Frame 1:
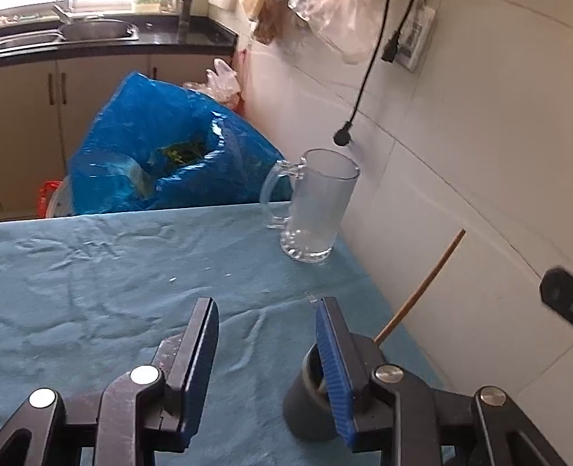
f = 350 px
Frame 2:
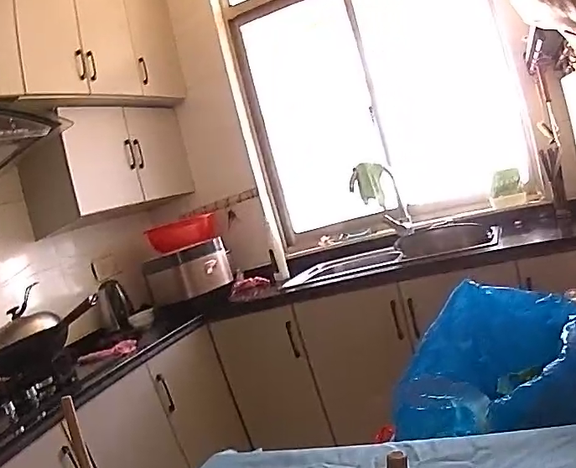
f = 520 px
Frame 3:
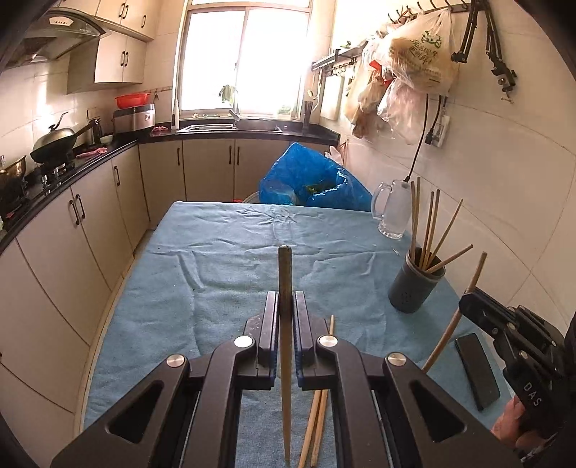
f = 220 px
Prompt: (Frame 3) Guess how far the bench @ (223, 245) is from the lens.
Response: In camera coordinates, the bench @ (223, 245) has a depth of 453 millimeters.

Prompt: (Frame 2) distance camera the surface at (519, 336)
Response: The surface at (519, 336) appears at a camera distance of 801 millimeters.

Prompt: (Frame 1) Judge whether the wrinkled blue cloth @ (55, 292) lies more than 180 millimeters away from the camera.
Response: yes

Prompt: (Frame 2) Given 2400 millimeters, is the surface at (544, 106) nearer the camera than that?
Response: yes

